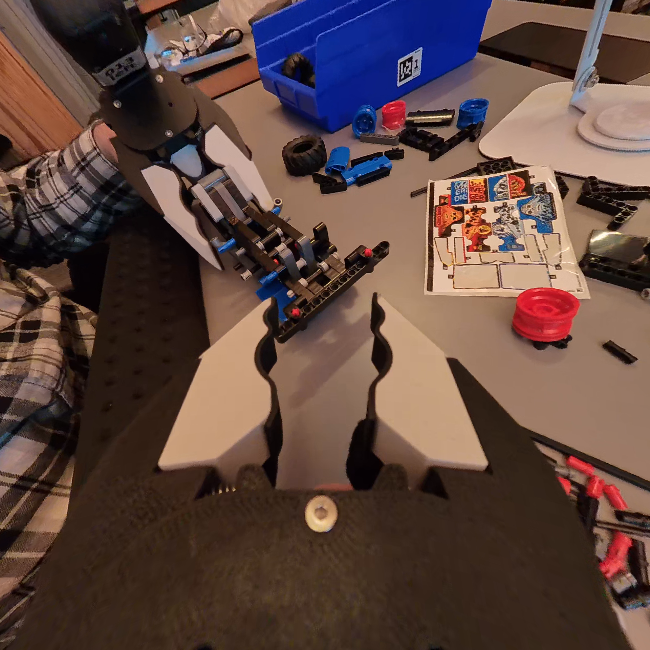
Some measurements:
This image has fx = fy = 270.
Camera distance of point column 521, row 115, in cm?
roughly 31.1 centimetres
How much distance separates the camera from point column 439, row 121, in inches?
roughly 13.3 inches
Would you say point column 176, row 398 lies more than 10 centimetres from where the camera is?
no
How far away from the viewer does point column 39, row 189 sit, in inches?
roughly 12.2 inches
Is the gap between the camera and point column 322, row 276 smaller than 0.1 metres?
no
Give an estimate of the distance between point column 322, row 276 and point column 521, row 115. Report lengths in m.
roughly 0.326 metres
